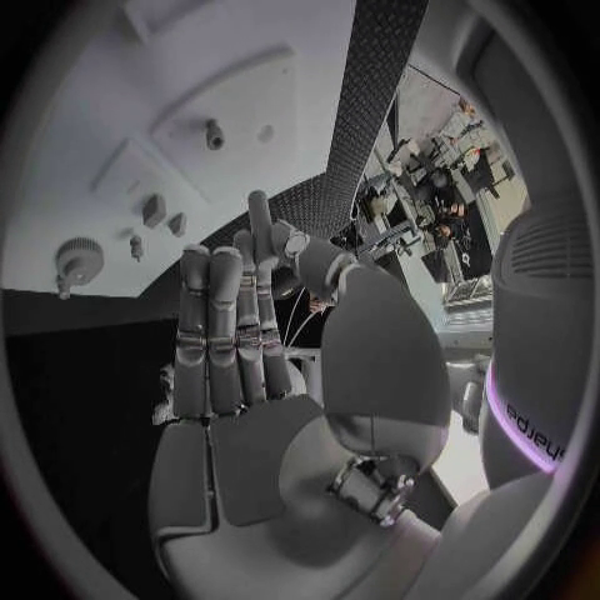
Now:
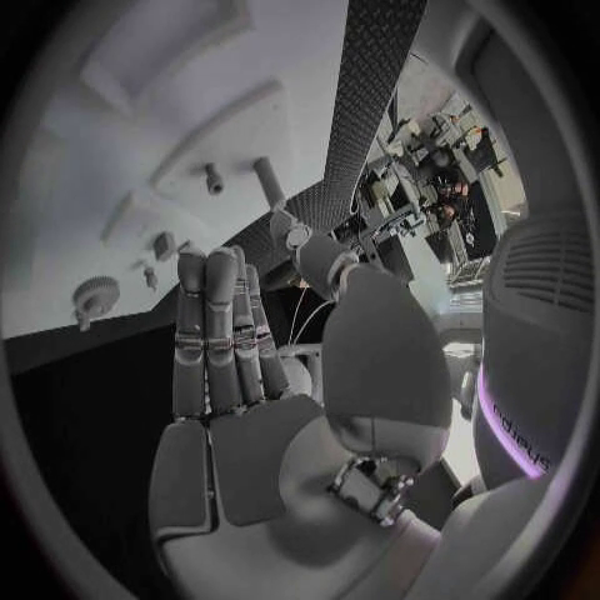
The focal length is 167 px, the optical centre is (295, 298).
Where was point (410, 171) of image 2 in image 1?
[408, 191]
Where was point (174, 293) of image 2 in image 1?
[167, 280]
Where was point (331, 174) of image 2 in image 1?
[334, 168]
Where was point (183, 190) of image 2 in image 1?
[181, 146]
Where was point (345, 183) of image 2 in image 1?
[347, 182]
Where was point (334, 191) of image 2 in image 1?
[335, 190]
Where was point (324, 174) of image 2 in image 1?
[327, 165]
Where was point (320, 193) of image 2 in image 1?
[322, 188]
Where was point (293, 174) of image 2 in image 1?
[297, 155]
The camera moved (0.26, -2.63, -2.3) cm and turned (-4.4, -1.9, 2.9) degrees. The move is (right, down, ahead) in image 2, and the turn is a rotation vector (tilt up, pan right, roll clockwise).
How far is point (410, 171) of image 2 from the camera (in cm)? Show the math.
Match in image 1: (408, 191)
Lens distortion: too large to triangulate
Depth by eye ≈ 162.2 cm
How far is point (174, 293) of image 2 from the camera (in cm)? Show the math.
Match in image 1: (167, 280)
Lens distortion: too large to triangulate
Depth by eye ≈ 28.8 cm
